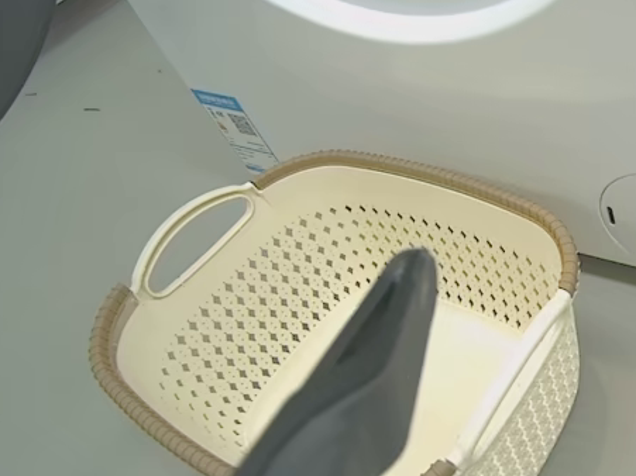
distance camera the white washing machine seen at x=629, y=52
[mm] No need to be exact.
370

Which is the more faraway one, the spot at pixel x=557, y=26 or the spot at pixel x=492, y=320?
spot at pixel x=492, y=320

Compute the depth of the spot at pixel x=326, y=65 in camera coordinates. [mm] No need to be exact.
551

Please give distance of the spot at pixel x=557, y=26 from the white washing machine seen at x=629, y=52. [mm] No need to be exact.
45

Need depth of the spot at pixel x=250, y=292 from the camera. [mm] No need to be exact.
569

